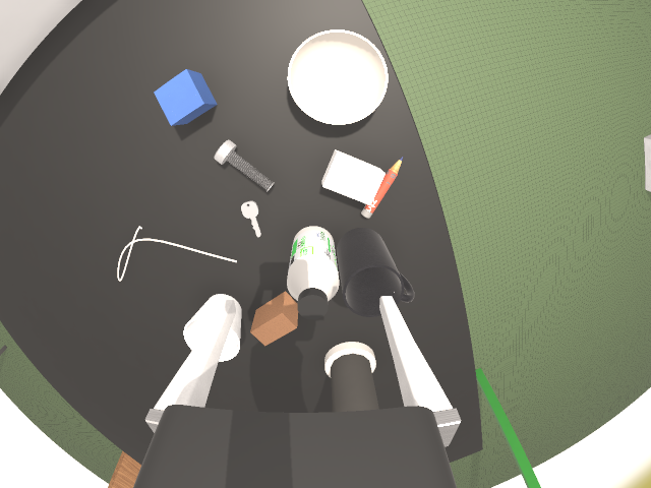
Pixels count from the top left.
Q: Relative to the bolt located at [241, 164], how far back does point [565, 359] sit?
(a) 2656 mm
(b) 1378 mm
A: b
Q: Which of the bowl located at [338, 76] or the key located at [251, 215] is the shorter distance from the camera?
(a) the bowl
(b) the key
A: a
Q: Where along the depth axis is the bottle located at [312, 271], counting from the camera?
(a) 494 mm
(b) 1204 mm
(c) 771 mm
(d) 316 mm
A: d
